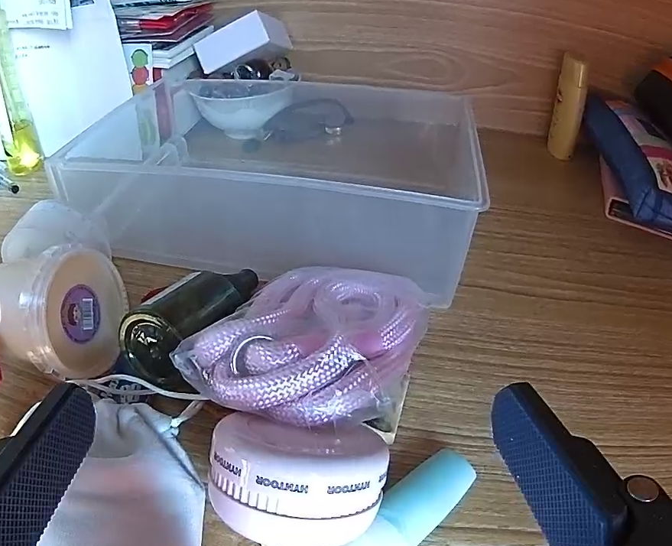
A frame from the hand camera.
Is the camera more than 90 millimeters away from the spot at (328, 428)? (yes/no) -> Yes.
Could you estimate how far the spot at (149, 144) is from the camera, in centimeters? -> Around 36.2 centimeters.
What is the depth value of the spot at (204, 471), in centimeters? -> Around 18.8 centimeters.
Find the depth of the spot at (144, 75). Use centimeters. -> Around 37.7 centimeters.
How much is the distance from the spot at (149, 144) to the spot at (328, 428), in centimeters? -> Around 30.2 centimeters.
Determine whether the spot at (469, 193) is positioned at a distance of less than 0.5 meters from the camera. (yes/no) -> Yes.
